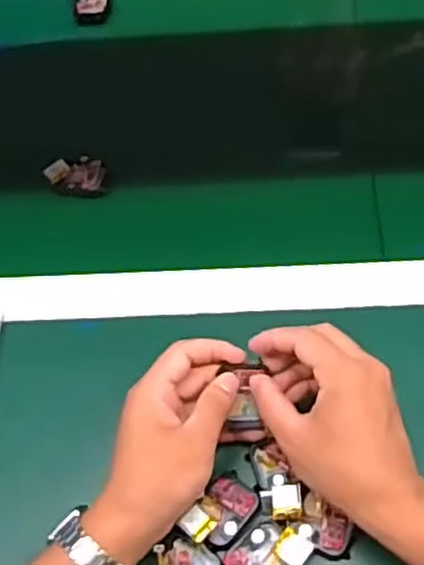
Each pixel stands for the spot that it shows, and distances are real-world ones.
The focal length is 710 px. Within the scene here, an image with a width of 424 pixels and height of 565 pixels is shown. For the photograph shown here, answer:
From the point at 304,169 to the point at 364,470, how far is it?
996 millimetres

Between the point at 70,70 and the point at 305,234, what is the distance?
0.575 meters

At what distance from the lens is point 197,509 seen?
0.455 m

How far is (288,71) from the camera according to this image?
48.76 inches

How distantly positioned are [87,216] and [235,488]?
462mm

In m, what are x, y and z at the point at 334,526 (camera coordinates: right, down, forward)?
(0.079, 0.157, 0.442)

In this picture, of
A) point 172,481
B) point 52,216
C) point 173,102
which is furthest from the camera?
point 173,102

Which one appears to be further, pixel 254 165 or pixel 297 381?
pixel 254 165

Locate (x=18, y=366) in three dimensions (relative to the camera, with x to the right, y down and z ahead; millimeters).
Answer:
(-150, 66, 559)

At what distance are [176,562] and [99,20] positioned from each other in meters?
0.565

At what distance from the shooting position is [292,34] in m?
1.201

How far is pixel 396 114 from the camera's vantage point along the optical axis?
1.208 meters

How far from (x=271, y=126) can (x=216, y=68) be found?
14.4 centimetres

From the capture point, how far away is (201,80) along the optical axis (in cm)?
126.1

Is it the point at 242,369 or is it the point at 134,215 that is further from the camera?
the point at 134,215

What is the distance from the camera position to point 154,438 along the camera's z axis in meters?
0.422

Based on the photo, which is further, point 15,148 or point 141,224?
point 15,148

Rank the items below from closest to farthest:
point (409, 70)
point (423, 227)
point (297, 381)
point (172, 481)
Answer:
point (172, 481), point (297, 381), point (423, 227), point (409, 70)

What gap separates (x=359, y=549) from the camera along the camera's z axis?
17.33 inches

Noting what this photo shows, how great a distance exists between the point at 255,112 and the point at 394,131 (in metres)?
0.251

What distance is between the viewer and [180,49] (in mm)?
1219

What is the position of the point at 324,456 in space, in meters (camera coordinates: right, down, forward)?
(0.065, 0.100, 0.398)

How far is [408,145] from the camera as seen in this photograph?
1222 mm
